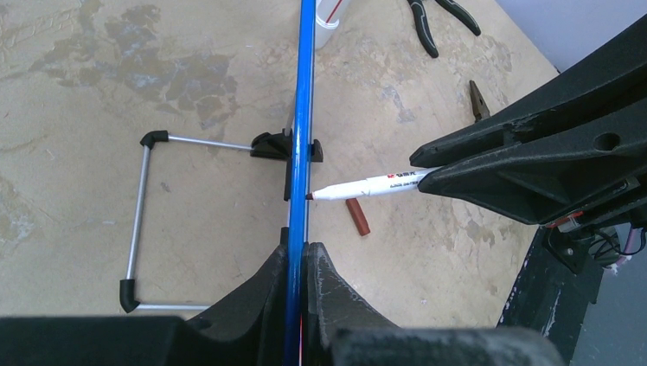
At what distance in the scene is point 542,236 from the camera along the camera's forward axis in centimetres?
51.3

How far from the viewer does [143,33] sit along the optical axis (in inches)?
14.49

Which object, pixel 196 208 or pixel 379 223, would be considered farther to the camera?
pixel 379 223

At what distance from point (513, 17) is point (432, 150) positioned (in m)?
0.66

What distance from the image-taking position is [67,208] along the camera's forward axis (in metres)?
0.29

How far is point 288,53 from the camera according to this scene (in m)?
0.43

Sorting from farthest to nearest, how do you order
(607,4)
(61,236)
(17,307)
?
(607,4) > (61,236) > (17,307)

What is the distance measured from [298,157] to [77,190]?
0.25m

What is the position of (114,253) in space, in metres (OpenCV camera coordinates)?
(-0.170, 0.058, 0.298)

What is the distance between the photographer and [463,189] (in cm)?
19.2

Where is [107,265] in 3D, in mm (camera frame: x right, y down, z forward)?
(-173, 66, 294)

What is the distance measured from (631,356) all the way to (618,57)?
1.738 ft

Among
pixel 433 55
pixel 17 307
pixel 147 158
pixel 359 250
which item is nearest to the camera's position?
pixel 17 307

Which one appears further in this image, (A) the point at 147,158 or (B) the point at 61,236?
(A) the point at 147,158

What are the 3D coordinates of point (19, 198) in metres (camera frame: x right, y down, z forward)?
(-0.236, 0.012, 0.283)

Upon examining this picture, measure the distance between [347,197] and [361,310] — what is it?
0.11m

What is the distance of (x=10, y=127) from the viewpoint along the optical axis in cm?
29.6

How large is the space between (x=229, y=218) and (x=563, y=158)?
0.880ft

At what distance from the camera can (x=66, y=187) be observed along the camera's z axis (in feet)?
0.98

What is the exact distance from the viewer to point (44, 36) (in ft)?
1.08

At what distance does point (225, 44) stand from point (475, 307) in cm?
41.0

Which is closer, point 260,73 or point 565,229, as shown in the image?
point 565,229

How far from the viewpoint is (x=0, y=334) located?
3.2 centimetres
